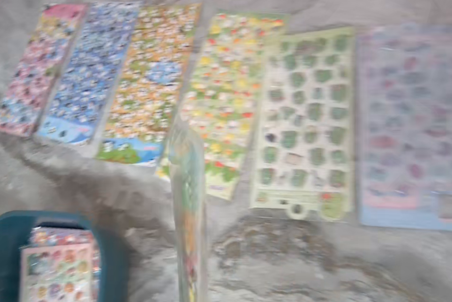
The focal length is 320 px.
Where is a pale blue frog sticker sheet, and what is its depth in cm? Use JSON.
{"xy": [98, 55], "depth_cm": 47.9}
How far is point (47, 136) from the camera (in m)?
0.47
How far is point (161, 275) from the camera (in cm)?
34.9
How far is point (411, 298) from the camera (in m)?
0.27
